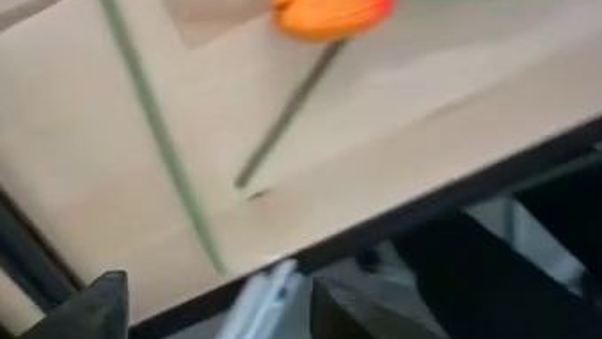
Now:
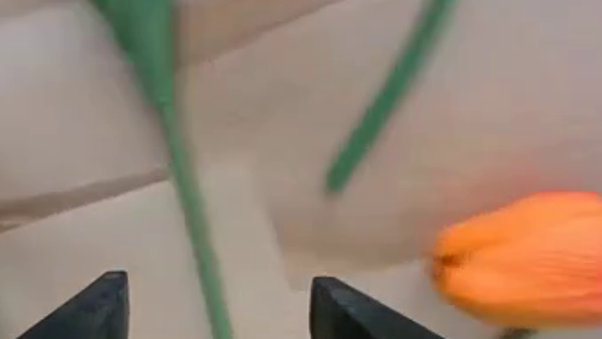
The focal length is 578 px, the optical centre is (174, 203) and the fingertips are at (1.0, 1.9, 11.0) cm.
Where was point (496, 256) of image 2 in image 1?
out of view
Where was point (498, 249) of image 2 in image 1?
out of view
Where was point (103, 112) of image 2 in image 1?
out of view
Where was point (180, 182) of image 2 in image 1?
out of view
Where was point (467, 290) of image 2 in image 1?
[295, 22]
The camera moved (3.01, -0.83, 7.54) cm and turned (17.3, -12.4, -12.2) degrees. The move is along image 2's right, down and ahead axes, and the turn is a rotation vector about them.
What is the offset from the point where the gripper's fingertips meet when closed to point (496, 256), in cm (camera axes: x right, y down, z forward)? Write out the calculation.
Match in image 1: out of view, so can't triangulate
Estimated depth ~ 13.3 cm
Right of the camera = (x - centre x) * depth / focal length = (496 - 174) * 13.3 / 578 = 7.4 cm
Down from the camera = (y - centre y) * depth / focal length = (256 - 203) * 13.3 / 578 = 1.2 cm
Offset = (right, down, depth) - fingertips = (7.4, 1.2, 13.3) - (1.0, 1.9, 11.0) = (6.4, -0.7, 2.3) cm
If I closed now, would that point be between the fingertips? no
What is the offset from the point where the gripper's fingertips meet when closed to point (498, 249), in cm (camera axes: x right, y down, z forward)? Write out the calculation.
Match in image 1: out of view, so can't triangulate
Estimated depth ~ 13.2 cm
Right of the camera = (x - centre x) * depth / focal length = (498 - 174) * 13.2 / 578 = 7.4 cm
Down from the camera = (y - centre y) * depth / focal length = (249 - 203) * 13.2 / 578 = 1.1 cm
Offset = (right, down, depth) - fingertips = (7.4, 1.1, 13.2) - (1.0, 1.9, 11.0) = (6.4, -0.8, 2.2) cm
If I closed now, would that point be between the fingertips? no
